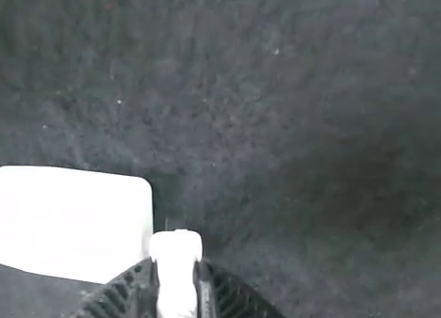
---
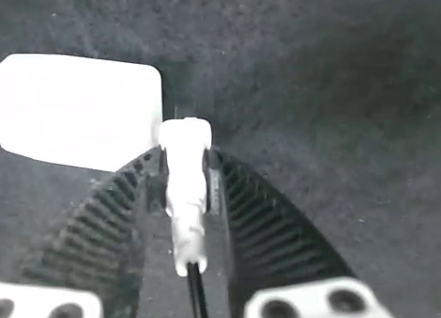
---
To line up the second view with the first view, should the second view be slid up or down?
Down.
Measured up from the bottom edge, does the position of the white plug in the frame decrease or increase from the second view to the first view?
Decrease.
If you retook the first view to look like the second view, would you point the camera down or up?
Down.
